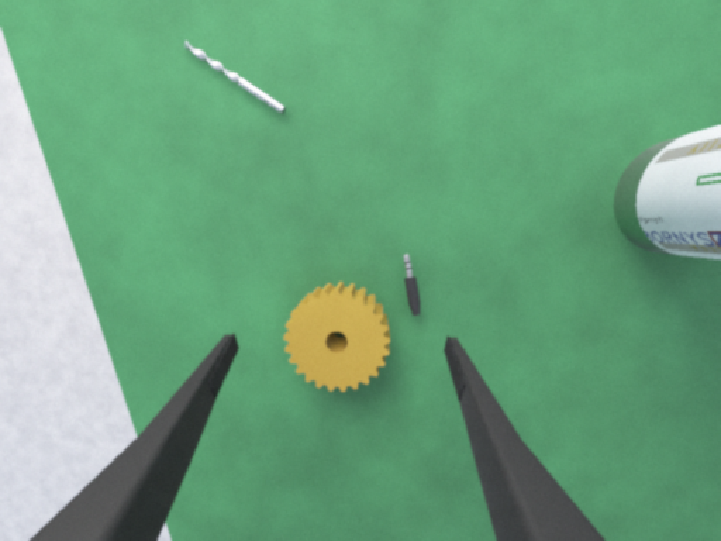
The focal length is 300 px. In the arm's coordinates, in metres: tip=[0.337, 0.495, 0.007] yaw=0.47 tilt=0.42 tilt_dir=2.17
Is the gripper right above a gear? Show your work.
Gear: pixel (334, 352)
Where the gripper would land: (343, 332)
Offset right in the image ≈ -0.005 m
Offset up in the image ≈ -0.012 m
Image right, in the arm's axes = (cos(yaw), sin(yaw)) = (cos(0.47), sin(0.47)) = (0.892, 0.453)
Image up, in the arm's axes = (-sin(yaw), cos(yaw)) = (-0.453, 0.892)
Move = offset right × image right + offset up × image up = -0.005 × (0.892, 0.453) + (-0.012) × (-0.453, 0.892) = (0.001, -0.013) m
Target = tip + move = (0.337, 0.495) + (0.001, -0.013) = (0.338, 0.482) m
Length of the move = √(0.001² + (-0.013)²) = 0.013 m
Lined up (within 0.02 m)? 0.013 < 0.02, so yes
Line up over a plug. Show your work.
Plug: pixel (411, 288)
Where the gripper would land: (343, 332)
Offset right in the image ≈ 0.039 m
Offset up in the image ≈ 0.023 m
Image right, in the arm's axes = (cos(yaw), sin(yaw)) = (cos(0.47), sin(0.47)) = (0.892, 0.453)
Image up, in the arm's axes = (-sin(yaw), cos(yaw)) = (-0.453, 0.892)
Move = offset right × image right + offset up × image up = 0.039 × (0.892, 0.453) + 0.023 × (-0.453, 0.892) = (0.024, 0.038) m
Target = tip + move = (0.337, 0.495) + (0.024, 0.038) = (0.361, 0.533) m
Length of the move = √(0.024² + 0.038²) = 0.045 m
Lined up to begin with (within 0.02 m)? 0.045 ≥ 0.02, so no
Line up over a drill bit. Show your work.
Drill bit: pixel (238, 79)
Where the gripper would land: (343, 332)
Offset right in the image ≈ -0.061 m
Offset up in the image ≈ 0.136 m
Image right, in the arm's axes = (cos(yaw), sin(yaw)) = (cos(0.47), sin(0.47)) = (0.892, 0.453)
Image up, in the arm's axes = (-sin(yaw), cos(yaw)) = (-0.453, 0.892)
Move = offset right × image right + offset up × image up = -0.061 × (0.892, 0.453) + 0.136 × (-0.453, 0.892) = (-0.116, 0.094) m
Target = tip + move = (0.337, 0.495) + (-0.116, 0.094) = (0.221, 0.589) m
Length of the move = √((-0.116)² + 0.094²) = 0.149 m
Lined up to begin with (within 0.02 m)? 0.149 ≥ 0.02, so no
